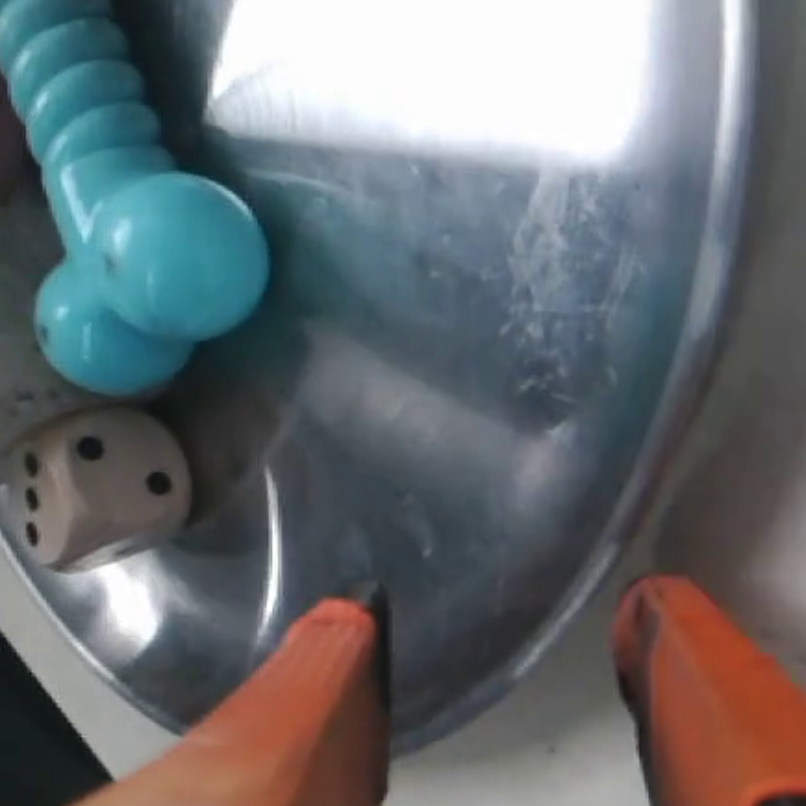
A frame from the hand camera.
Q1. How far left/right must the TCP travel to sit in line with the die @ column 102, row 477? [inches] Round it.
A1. 3 in left

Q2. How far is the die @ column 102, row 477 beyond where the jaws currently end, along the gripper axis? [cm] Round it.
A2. 7 cm

